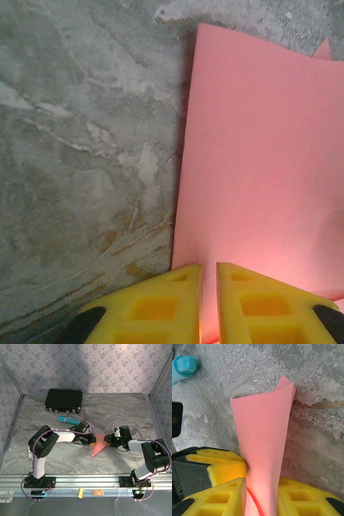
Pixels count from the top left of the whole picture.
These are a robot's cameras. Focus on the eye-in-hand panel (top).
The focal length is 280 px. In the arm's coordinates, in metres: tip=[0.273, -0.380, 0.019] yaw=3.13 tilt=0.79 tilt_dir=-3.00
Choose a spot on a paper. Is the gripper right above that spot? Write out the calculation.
Paper: at (279, 165)
Going straight down, the gripper lands at: (202, 274)
Gap right in the image ≈ 0.035 m
Gap up in the image ≈ 0.032 m
Image right, in the arm's axes = (cos(yaw), sin(yaw)) = (cos(3.13), sin(3.13)) = (-1.000, 0.012)
Image up, in the arm's axes = (-sin(yaw), cos(yaw)) = (-0.012, -1.000)
Move = gap right × image right + gap up × image up = 0.035 × (-1.000, 0.012) + 0.032 × (-0.012, -1.000) = (-0.035, -0.032) m
Target = tip + move = (0.273, -0.380) + (-0.035, -0.032) = (0.238, -0.412) m
Distance to move = √((-0.035)² + (-0.032)²) = 0.047 m
Lined up (within 0.02 m)? 0.047 ≥ 0.02, so no
